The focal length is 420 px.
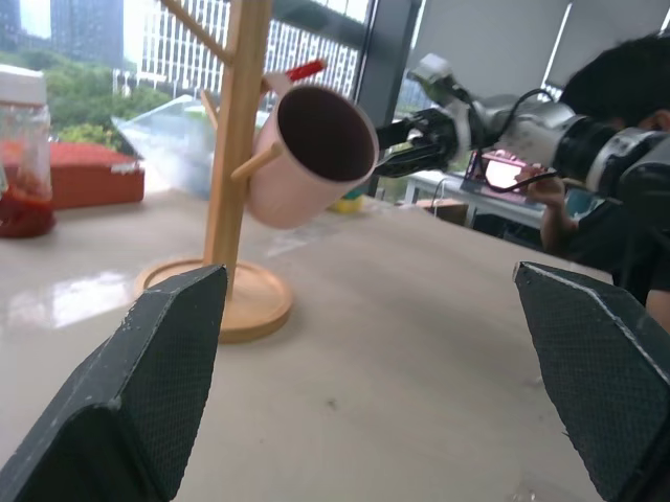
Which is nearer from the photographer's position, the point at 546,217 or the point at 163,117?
the point at 163,117

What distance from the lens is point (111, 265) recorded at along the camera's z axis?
0.366 m

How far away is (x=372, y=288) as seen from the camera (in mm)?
435

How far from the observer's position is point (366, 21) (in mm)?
1201

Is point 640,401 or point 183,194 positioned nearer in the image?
point 640,401

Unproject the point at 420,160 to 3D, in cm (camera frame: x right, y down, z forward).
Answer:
(9.5, -10.3, 46.8)

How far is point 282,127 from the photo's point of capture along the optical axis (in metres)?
0.296

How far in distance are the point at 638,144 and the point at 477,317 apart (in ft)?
0.687

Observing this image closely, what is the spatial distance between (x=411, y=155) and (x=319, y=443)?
0.336 m

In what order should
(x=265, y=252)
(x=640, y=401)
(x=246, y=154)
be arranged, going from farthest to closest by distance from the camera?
1. (x=265, y=252)
2. (x=246, y=154)
3. (x=640, y=401)

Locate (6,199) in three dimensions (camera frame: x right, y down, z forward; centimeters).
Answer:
(-29.4, -4.7, 36.3)

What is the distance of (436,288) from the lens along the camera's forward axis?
46.3cm

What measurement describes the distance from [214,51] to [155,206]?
1.099 feet

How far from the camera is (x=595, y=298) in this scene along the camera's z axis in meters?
0.072

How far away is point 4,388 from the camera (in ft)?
0.699

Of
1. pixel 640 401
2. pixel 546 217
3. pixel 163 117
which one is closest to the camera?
pixel 640 401

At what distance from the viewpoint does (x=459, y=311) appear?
422mm

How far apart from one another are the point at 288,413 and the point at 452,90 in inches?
14.65

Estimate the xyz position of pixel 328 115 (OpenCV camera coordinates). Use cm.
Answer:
(-0.6, -10.2, 30.8)

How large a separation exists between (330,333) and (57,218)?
12.84 inches

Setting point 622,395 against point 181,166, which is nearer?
point 622,395

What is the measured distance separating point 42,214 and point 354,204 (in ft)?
1.473

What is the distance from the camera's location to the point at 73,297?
0.306 metres
